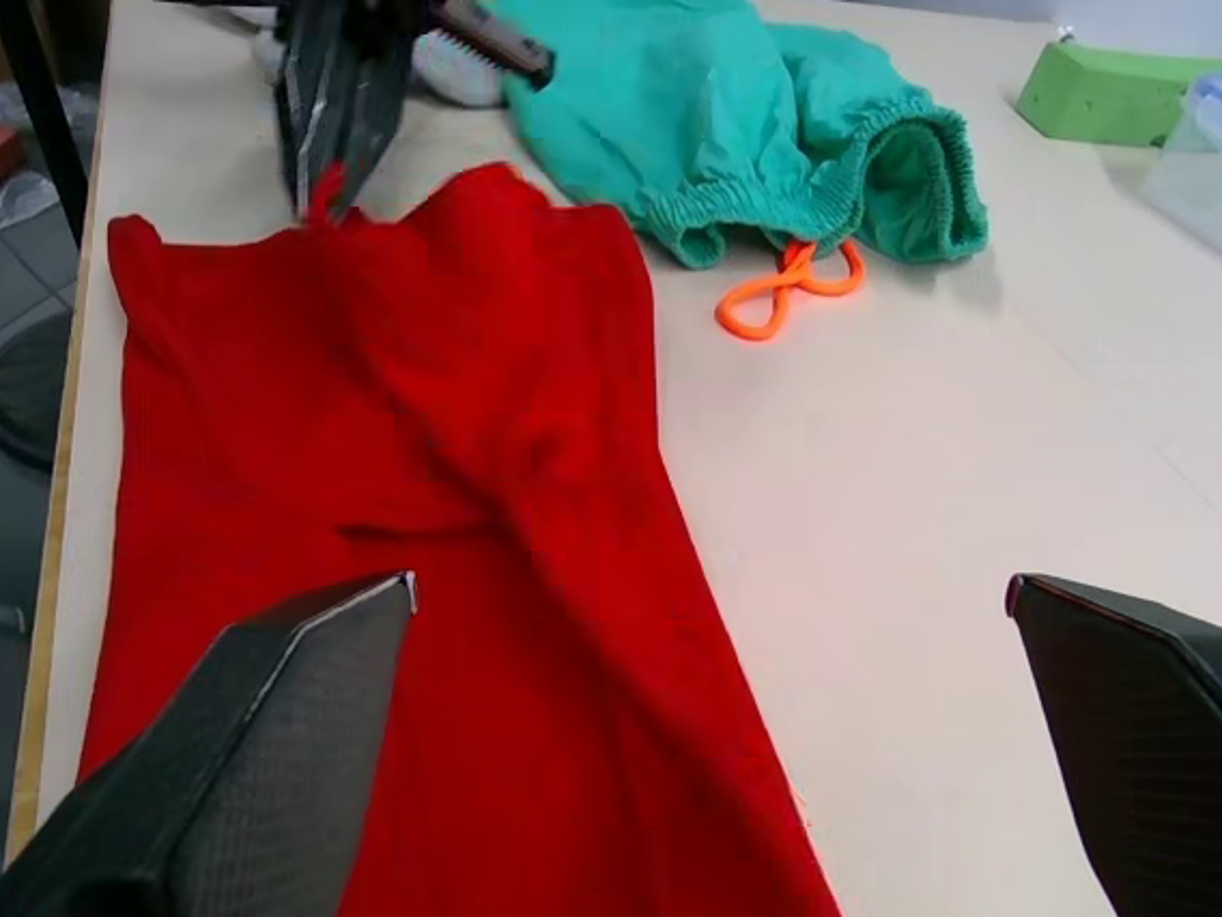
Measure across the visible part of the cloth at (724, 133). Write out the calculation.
Actual size ≈ 20.6 cm
Endpoints: (521, 133), (964, 133)
Size in the image = 964 - 521 = 443 px
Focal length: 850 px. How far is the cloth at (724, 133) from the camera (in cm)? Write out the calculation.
Distance from the camera = focal length · actual size / size in the image = 850 · 20.6 / 443 = 39.5 cm
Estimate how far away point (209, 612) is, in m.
0.204
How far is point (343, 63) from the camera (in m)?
0.269
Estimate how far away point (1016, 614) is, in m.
0.101
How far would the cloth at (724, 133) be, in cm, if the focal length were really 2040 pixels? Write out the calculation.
Distance from the camera = focal length · actual size / size in the image = 2040 · 20.6 / 443 = 94.9 cm
